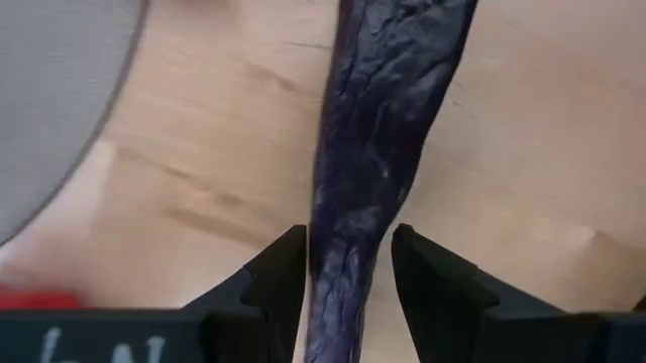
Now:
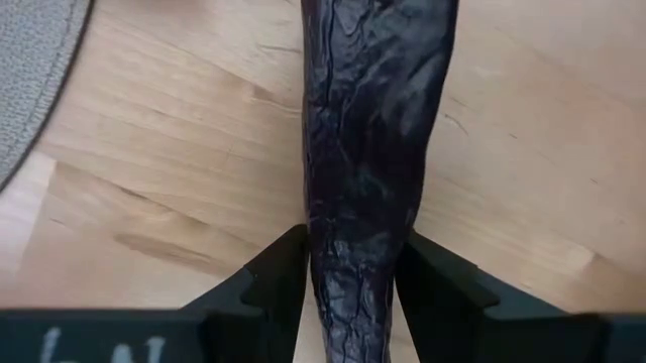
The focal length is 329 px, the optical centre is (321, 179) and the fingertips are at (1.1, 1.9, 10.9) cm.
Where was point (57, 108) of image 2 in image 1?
[117, 101]
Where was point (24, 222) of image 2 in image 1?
[90, 199]
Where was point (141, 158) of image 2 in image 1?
[186, 143]
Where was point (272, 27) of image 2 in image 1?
[296, 26]
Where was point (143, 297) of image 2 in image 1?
[187, 267]
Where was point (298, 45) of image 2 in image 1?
[321, 41]
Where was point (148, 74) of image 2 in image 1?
[190, 70]
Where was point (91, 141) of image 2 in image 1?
[145, 129]
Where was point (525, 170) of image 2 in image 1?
[525, 152]
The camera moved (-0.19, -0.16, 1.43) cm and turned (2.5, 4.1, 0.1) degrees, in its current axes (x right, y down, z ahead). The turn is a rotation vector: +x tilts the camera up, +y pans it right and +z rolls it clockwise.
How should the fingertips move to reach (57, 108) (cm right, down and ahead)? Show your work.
In image 1: (117, 101)
Lens distortion: small
Without the rotation = (117, 101) rotated by (-2.5, -4.1, -0.1) degrees = (85, 113)
Disparity in x = 85 − 57 = 28 px
Pixels from centre = 85 − 321 = -236 px
Depth = (focal length × move right − pixels from centre × move ahead) ÷ disparity = (329 × (-0.19) − (-236) × 1.43) ÷ 28 = (-62.51 − (-337.48)) ÷ 28 = 274.97 ÷ 28 = 9.8 cm
Right of the camera = (x − centre x) × depth ÷ focal length = (57 − 321) × 9.8 ÷ 329 = -7.9 cm
Down from the camera = (y − centre y) × depth ÷ focal length = (108 − 179) × 9.8 ÷ 329 = -2.1 cm
Offset = (right, down, depth) − fingertips = (-7.9, -2.1, 9.8) − (1.1, 1.9, 10.9) = (-9.0, -4.0, -1.1) cm
Between the fingers? no
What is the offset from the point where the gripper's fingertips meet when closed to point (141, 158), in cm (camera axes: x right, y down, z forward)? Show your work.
In image 1: (186, 143)
Lens distortion: small
Without the rotation = (186, 143) rotated by (-2.5, -4.1, -0.1) degrees = (158, 157)
Disparity in x = 158 − 141 = 17 px
Pixels from centre = 158 − 321 = -163 px
Depth = (focal length × move right − pixels from centre × move ahead) ÷ disparity = (329 × (-0.19) − (-163) × 1.43) ÷ 17 = (-62.51 − (-233.09)) ÷ 17 = 170.58 ÷ 17 = 10.0 cm
Right of the camera = (x − centre x) × depth ÷ focal length = (141 − 321) × 10.0 ÷ 329 = -5.5 cm
Down from the camera = (y − centre y) × depth ÷ focal length = (158 − 179) × 10.0 ÷ 329 = -0.6 cm
Offset = (right, down, depth) − fingertips = (-5.5, -0.6, 10.0) − (1.1, 1.9, 10.9) = (-6.6, -2.5, -0.9) cm
Between the fingers? no
